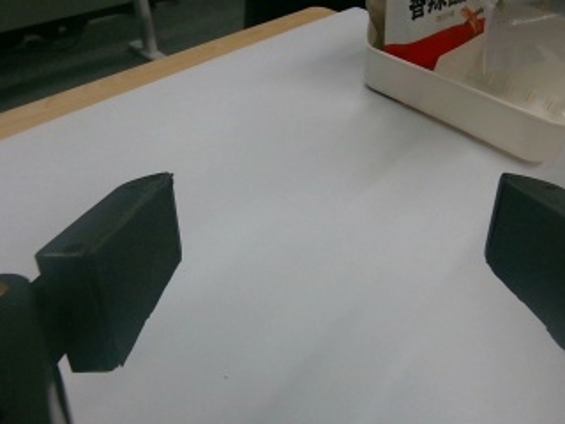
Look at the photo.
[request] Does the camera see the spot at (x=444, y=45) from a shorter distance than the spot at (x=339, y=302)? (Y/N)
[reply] N.
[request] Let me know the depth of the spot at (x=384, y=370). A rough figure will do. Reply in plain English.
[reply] Around 216 millimetres.
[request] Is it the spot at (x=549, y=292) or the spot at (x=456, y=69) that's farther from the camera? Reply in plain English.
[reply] That would be the spot at (x=456, y=69).
